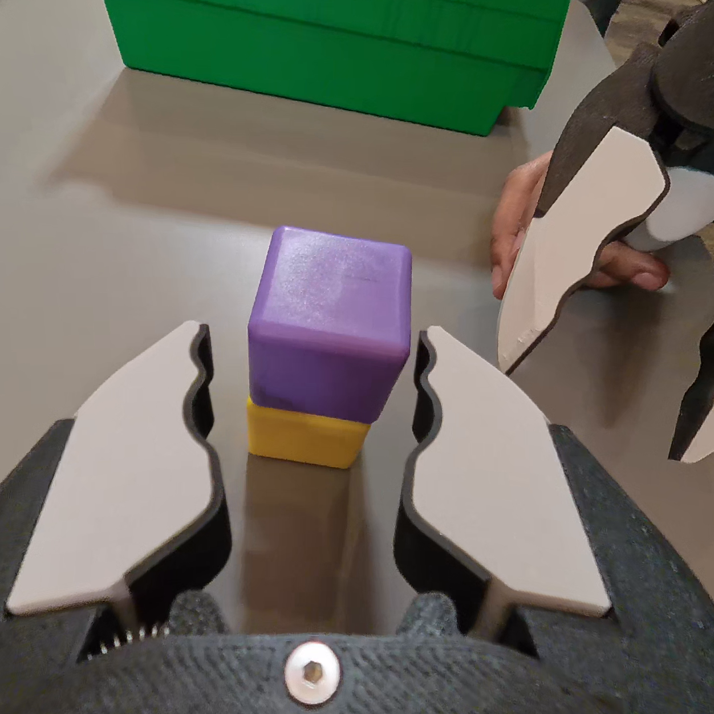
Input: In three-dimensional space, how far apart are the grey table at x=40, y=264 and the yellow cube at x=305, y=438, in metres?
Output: I get 0.162 metres.
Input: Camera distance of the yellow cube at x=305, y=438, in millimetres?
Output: It's 158 millimetres away.
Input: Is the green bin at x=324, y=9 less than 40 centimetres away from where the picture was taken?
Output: yes
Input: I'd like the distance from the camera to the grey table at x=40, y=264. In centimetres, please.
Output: I'd say 21.0 centimetres.
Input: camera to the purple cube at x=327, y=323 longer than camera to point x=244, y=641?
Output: yes
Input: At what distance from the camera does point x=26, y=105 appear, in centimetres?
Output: About 27.3 centimetres.
